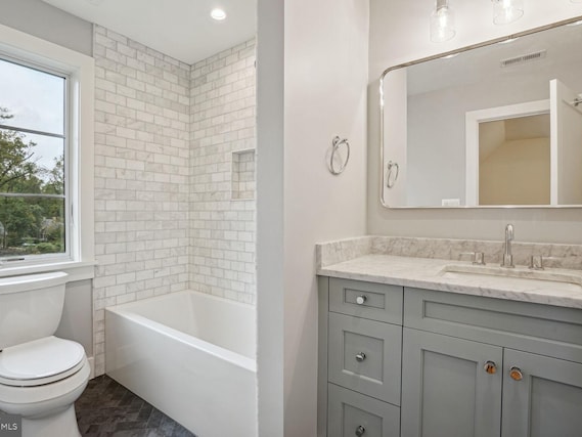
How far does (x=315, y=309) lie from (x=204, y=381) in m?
0.74

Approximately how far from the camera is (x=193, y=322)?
2835 mm

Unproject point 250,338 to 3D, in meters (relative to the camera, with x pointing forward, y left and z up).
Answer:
(2.51, 0.33, -0.97)

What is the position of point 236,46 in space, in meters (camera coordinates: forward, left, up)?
(2.61, 0.46, 1.44)

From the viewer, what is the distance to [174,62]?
283 cm

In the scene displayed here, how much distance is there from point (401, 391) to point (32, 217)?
8.11ft

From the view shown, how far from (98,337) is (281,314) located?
72.7 inches

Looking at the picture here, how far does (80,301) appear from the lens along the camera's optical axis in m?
2.23

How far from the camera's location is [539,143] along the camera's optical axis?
1556 millimetres

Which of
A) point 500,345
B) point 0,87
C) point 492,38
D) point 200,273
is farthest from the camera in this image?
point 200,273

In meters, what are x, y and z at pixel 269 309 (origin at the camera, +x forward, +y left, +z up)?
(1.34, 0.09, -0.39)

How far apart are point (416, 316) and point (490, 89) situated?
4.10 ft

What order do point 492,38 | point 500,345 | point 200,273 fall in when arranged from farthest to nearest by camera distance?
1. point 200,273
2. point 492,38
3. point 500,345

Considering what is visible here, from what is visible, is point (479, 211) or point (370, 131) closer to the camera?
point (479, 211)

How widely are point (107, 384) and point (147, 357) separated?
56 centimetres

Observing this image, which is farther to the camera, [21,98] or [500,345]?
[21,98]

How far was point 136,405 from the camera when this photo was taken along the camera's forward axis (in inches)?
78.4

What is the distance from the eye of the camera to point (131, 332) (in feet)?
7.00

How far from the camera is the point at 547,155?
1542mm

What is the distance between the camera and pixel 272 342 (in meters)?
1.33

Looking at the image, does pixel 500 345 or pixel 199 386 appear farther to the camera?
pixel 199 386

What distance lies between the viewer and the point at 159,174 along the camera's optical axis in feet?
8.93

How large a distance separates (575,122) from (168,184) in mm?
2754
